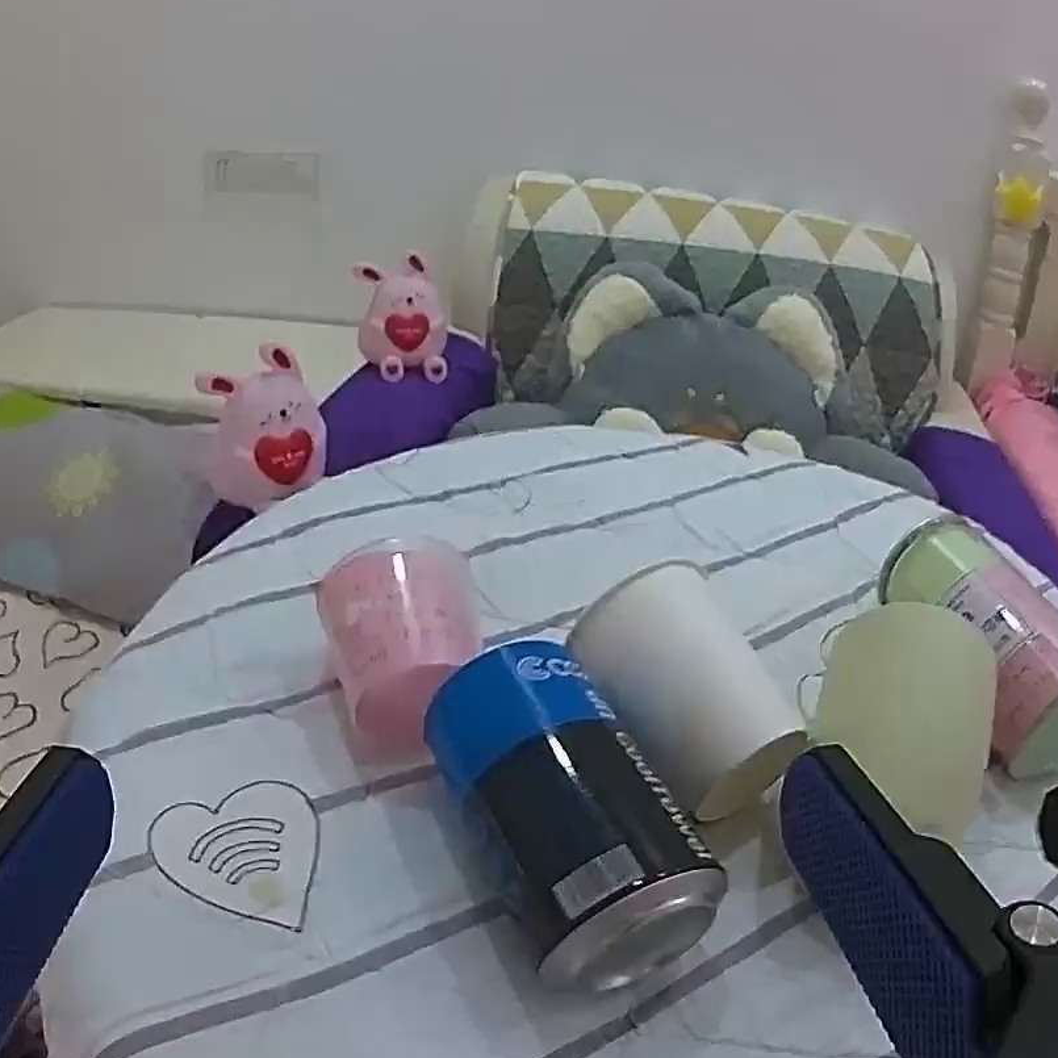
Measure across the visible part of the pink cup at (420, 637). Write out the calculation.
Physical size ≈ 5.9 cm
Edges: (333, 663), (477, 621)
Apparent size = √((477 - 333)² + (663 - 621)²) = 150 px
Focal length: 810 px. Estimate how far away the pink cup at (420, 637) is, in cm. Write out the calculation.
Depth = focal length · physical size / apparent size = 810 · 5.9 / 150 = 31.9 cm
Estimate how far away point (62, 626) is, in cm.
100.2
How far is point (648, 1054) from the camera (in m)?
0.201
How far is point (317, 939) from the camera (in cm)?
23.7
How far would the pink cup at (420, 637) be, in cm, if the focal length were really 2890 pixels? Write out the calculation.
Depth = focal length · physical size / apparent size = 2890 · 5.9 / 150 = 113.7 cm
